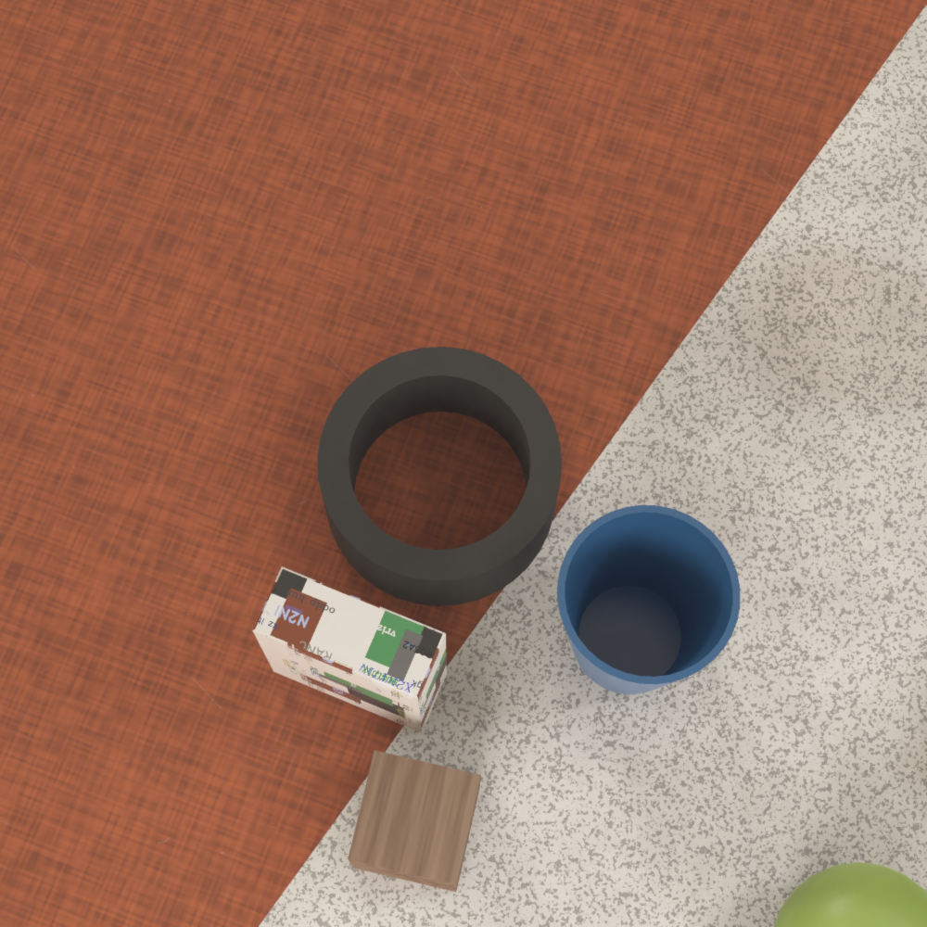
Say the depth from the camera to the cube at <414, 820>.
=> 72.8 cm or so.
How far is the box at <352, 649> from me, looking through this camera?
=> Its depth is about 70.3 cm.
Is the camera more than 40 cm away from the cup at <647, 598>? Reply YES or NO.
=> YES.
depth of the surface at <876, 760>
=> The surface at <876, 760> sits about 77.9 cm away.
